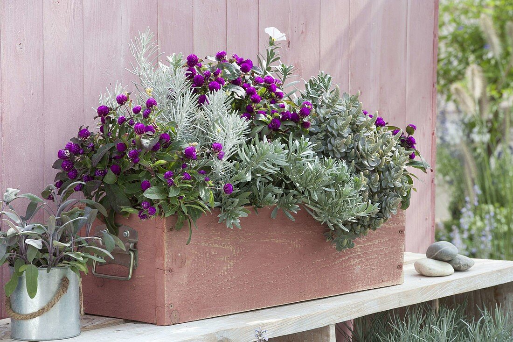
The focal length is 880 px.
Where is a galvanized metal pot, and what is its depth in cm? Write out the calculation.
Position in the image: (54, 317)
Opposite edges: (20, 339), (75, 274)
Size in the image = √((75 - 20)² + (339 - 274)²) = 85 px
Real size ≈ 14.8 cm
Depth = focal length · real size / size in the image = 880 · 14.8 / 85 = 153.2 cm
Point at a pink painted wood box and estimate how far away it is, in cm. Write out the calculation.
Position in the image: (241, 267)
Opposite edges: (82, 282), (403, 249)
Size in the image = √((403 - 82)² + (282 - 249)²) = 323 px
Real size ≈ 63.4 cm
Depth = focal length · real size / size in the image = 880 · 63.4 / 323 = 172.7 cm
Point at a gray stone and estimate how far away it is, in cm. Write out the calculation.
Position in the image: (433, 268)
Opposite edges: (413, 265), (453, 270)
Size in the image = √((453 - 413)² + (270 - 265)²) = 40 px
Real size ≈ 9.8 cm
Depth = focal length · real size / size in the image = 880 · 9.8 / 40 = 215.6 cm
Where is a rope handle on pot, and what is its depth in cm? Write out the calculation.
Position in the image: (48, 305)
Opposite edges: (8, 315), (81, 291)
Size in the image = √((81 - 8)² + (315 - 291)²) = 77 px
Real size ≈ 13.2 cm
Depth = focal length · real size / size in the image = 880 · 13.2 / 77 = 150.9 cm
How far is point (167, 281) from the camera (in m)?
1.621
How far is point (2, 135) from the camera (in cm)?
170.6
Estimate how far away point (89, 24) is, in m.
1.828
